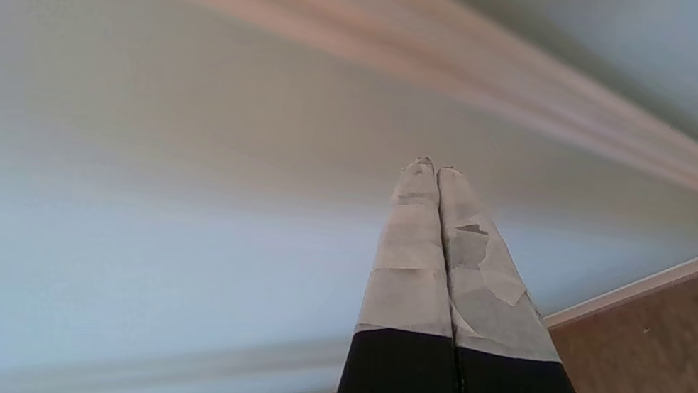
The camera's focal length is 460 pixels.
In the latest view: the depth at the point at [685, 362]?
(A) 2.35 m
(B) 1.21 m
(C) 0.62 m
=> C
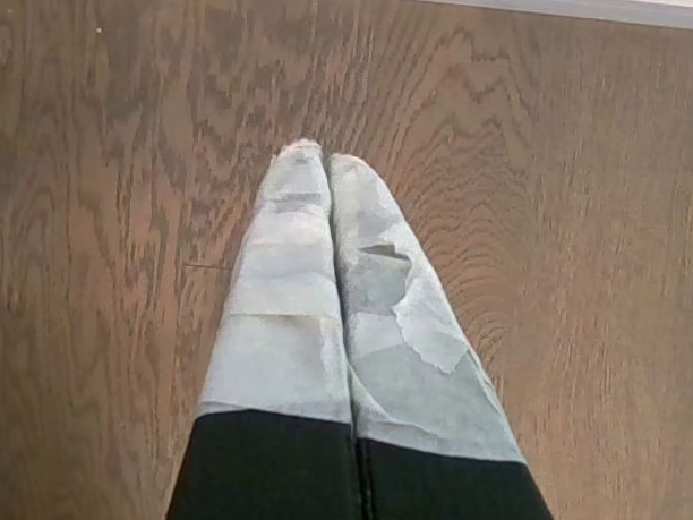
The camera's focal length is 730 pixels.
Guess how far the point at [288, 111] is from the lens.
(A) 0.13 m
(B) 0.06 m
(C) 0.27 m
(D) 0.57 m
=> D
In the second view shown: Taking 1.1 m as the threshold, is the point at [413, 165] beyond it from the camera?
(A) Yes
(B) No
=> B
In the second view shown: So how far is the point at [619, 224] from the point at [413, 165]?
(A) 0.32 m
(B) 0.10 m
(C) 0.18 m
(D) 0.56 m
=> C
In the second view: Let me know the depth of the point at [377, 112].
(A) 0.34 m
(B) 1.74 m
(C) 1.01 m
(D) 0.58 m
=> D
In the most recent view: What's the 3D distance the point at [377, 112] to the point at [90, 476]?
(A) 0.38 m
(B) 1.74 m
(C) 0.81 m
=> A
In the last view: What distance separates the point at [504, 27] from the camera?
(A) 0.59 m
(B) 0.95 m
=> A
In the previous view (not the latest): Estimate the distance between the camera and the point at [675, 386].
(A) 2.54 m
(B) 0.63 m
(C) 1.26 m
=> B
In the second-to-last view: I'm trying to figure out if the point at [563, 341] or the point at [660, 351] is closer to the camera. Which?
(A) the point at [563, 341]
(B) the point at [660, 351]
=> B
